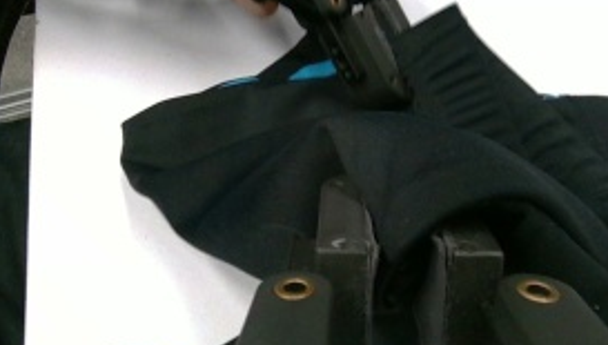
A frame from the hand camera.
Input: how much further back is the surface at [212, 292] compared to the surface at [277, 297]
(Unit: millimetres)
Output: 115
Input: Looking at this photo, is the surface at [415, 1] or the surface at [152, 123] farther from where the picture was taken?
Output: surface at [415, 1]
Input: Guess how far the surface at [72, 134] is from the lens. (Unit: millimetres)
Output: 233
